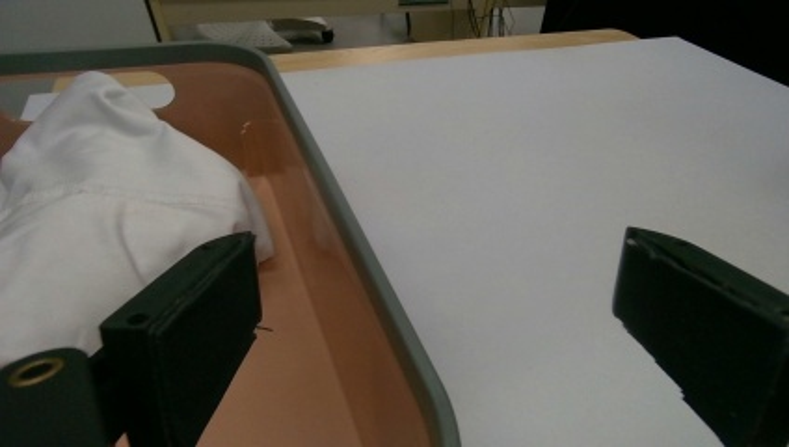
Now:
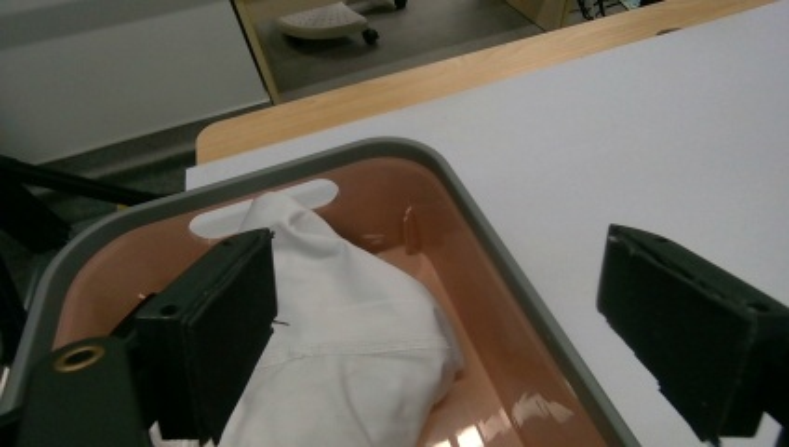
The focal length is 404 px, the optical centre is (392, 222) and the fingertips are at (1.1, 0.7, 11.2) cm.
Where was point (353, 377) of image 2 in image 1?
[132, 215]
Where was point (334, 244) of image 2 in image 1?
[151, 124]
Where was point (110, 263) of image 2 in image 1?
out of view
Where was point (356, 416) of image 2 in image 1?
[125, 245]
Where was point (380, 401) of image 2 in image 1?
[157, 239]
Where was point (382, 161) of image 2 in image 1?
[218, 66]
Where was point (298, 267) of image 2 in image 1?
[108, 139]
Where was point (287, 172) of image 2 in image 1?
[113, 55]
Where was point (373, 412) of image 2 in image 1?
[146, 246]
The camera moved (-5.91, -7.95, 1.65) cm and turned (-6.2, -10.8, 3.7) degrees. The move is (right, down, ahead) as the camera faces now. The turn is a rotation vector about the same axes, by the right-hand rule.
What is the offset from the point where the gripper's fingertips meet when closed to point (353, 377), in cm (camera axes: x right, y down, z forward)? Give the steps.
Match in image 1: (132, 215)
Lens distortion: small
Corrected for the turn = (132, 215) rotated by (6.2, 10.8, -3.7) degrees = (227, 187)
Disparity in y = 187 - 377 = -190 px
Pixels from centre = 187 - 222 = -35 px
Depth = (focal length × move down - pixels from centre × move ahead) / disparity = (404 × (-7.95) - (-35) × 1.65) / (-190) = (-3211.8 - (-57.75)) / (-190) = -3154.05 / (-190) = 16.6 cm
Right of the camera = (x - centre x) × depth / focal length = (353 - 392) × 16.6 / 404 = -1.6 cm
Down from the camera = (y - centre y) × depth / focal length = (377 - 222) × 16.6 / 404 = 6.4 cm
Offset = (right, down, depth) - fingertips = (-1.6, 6.4, 16.6) - (1.1, 0.7, 11.2) = (-2.7, 5.7, 5.4) cm
Would the fingertips close on that exact spot? no
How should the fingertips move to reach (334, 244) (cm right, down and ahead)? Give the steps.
Match in image 1: (151, 124)
Lens distortion: small
Corrected for the turn = (151, 124) rotated by (6.2, 10.8, -3.7) degrees = (233, 100)
Disparity in y = 100 - 244 = -144 px
Pixels from centre = 100 - 222 = -122 px
Depth = (focal length × move down - pixels from centre × move ahead) / disparity = (404 × (-7.95) - (-122) × 1.65) / (-144) = (-3211.8 - (-201.3)) / (-144) = -3010.5 / (-144) = 20.9 cm
Right of the camera = (x - centre x) × depth / focal length = (334 - 392) × 20.9 / 404 = -3.0 cm
Down from the camera = (y - centre y) × depth / focal length = (244 - 222) × 20.9 / 404 = 1.1 cm
Offset = (right, down, depth) - fingertips = (-3.0, 1.1, 20.9) - (1.1, 0.7, 11.2) = (-4.1, 0.4, 9.7) cm
Would the fingertips close on that exact spot? no
